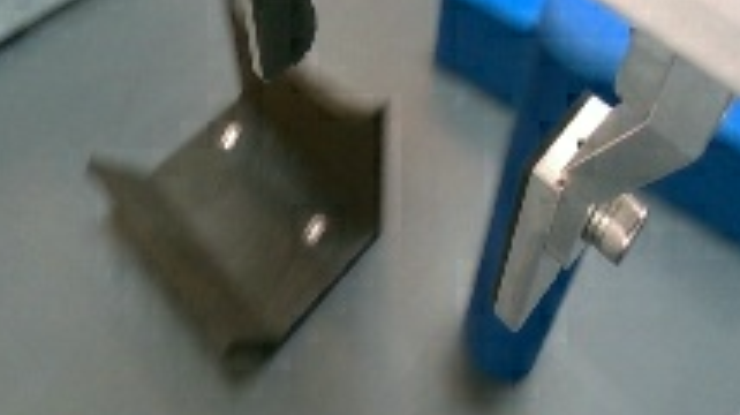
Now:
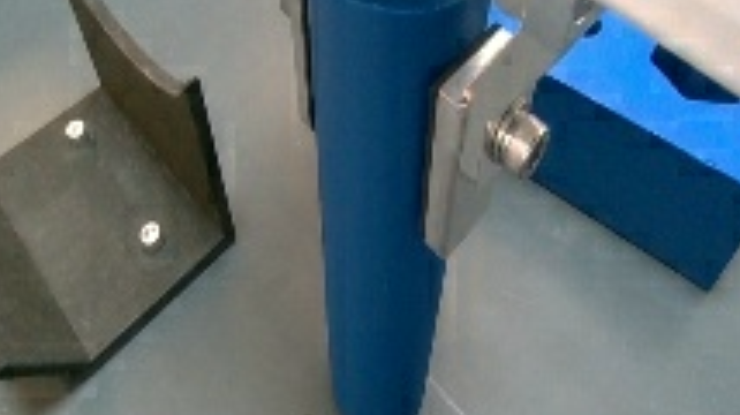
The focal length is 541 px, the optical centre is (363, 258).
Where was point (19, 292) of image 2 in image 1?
[217, 280]
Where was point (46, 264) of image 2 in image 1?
[226, 256]
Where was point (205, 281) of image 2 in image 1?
[360, 268]
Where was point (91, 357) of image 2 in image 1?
[280, 334]
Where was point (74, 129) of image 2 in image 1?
[229, 137]
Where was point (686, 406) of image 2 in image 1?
out of view
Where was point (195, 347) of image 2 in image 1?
[361, 324]
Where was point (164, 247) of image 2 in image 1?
[326, 240]
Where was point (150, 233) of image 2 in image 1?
[314, 227]
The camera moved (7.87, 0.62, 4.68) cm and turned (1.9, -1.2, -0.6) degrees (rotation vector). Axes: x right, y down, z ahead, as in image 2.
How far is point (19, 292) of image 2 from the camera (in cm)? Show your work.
Same point in image 1: (217, 280)
Lens distortion: small, but non-square pixels can throw off triangulation
Estimated depth ~ 23.0 cm
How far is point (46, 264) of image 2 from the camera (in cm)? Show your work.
Same point in image 1: (226, 256)
Lens distortion: small
With the camera's turn undone = (226, 256) rotated by (-1.9, 1.2, 0.6) degrees = (238, 273)
Shift in x = 238 - 46 = 192 px
Pixels from centre = 238 - 363 = -125 px
Depth = (focal length * move right - pixels from centre * move ahead) / shift = (541 * 7.87 - (-125) * 4.68) / 192 = (4257.67 - (-585)) / 192 = 4842.67 / 192 = 25.2 cm
